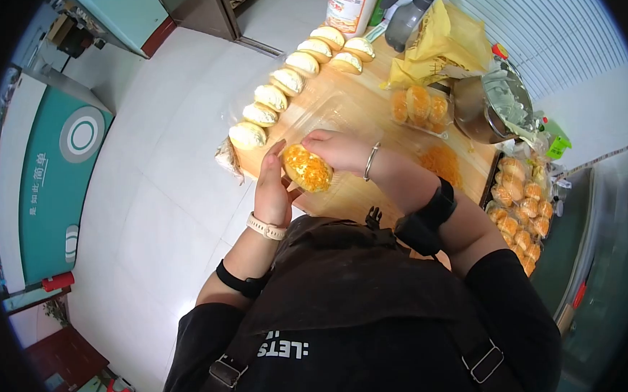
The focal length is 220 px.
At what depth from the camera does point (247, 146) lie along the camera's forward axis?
0.51 metres

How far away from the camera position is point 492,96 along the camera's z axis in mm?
479

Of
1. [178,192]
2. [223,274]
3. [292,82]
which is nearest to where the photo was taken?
[223,274]

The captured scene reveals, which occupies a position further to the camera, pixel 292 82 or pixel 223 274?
pixel 292 82

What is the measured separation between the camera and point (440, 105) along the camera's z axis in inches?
18.19

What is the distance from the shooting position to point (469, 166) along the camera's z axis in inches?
21.66

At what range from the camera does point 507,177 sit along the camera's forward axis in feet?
1.60

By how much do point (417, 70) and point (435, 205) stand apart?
0.39m

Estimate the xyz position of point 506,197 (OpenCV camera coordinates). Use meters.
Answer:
(0.608, 0.009, 0.505)

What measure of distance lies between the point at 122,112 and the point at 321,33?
60.04 inches

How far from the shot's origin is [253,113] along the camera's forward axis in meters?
0.50

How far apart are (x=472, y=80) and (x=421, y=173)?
0.38 meters

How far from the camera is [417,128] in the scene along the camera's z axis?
534 millimetres

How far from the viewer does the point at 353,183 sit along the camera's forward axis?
1.841ft

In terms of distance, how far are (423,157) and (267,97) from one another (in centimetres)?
43.7

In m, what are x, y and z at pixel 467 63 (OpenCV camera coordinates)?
(0.314, -0.272, 0.310)

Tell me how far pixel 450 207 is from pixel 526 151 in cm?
62.9

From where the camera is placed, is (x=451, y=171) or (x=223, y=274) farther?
(x=451, y=171)

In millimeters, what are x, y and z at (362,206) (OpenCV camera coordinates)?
(117, 26, 534)

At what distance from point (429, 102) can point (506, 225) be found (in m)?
0.43

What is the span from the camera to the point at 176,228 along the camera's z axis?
131.3 centimetres

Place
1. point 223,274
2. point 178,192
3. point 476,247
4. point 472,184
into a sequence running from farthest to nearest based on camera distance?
point 178,192
point 472,184
point 223,274
point 476,247

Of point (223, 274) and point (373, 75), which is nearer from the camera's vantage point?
point (223, 274)
